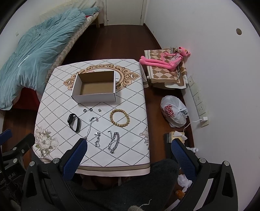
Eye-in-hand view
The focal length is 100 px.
| depth at the patterned tablecloth at (53, 104) | 16.0 inches |
| depth at the open white cardboard box at (94, 97) | 15.1 inches |
| camera range to the white plastic bag at (175, 112) | 28.3 inches |
| the power strip at (199, 102) camera range | 26.0 inches |
| the black wristband at (74, 122) depth estimate | 15.0 inches |
| which farther the spot at pixel (75, 69) or the spot at pixel (106, 194) | the spot at pixel (75, 69) |
| the spot at pixel (108, 194) distance from lens | 11.3 inches |
